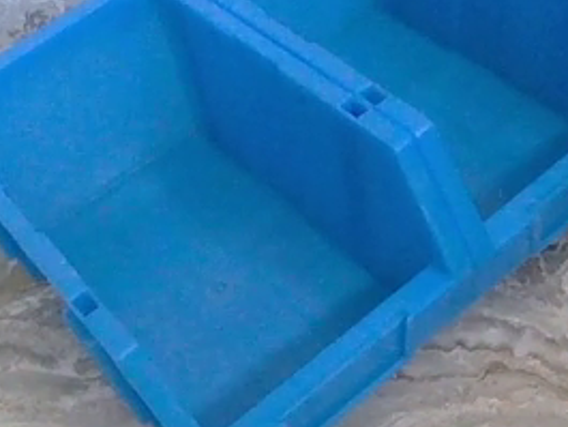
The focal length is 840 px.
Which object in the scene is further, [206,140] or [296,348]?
[206,140]

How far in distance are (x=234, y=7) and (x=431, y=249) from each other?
0.16m

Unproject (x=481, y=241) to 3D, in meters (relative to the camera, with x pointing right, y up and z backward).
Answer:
(0.087, -0.013, -0.376)

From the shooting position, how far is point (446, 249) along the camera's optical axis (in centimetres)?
36.8

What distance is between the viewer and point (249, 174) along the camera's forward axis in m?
0.51

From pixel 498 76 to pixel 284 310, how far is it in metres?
0.20

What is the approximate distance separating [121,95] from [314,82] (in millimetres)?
145

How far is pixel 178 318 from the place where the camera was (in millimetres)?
447

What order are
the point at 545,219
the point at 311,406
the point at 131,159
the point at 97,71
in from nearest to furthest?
the point at 311,406 < the point at 545,219 < the point at 97,71 < the point at 131,159

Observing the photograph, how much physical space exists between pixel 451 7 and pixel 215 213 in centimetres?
19.1

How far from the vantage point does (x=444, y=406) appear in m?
0.39

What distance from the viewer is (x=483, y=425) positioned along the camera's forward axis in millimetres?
384

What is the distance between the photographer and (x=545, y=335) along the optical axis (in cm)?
40.9

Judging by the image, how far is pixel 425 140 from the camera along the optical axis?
0.35 meters

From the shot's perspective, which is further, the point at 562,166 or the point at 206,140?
the point at 206,140

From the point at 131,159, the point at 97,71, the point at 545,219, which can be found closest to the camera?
the point at 545,219

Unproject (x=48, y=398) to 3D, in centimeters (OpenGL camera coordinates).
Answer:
(-12.4, -9.7, -43.4)

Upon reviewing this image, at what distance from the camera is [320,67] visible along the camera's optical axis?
39.1 cm

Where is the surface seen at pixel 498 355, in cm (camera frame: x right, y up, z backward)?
(10.4, -6.9, -40.7)

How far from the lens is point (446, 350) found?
413 millimetres

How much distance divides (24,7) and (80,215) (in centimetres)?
15.3

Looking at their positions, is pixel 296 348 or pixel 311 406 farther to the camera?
pixel 296 348

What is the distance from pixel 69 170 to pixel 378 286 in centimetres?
18.9
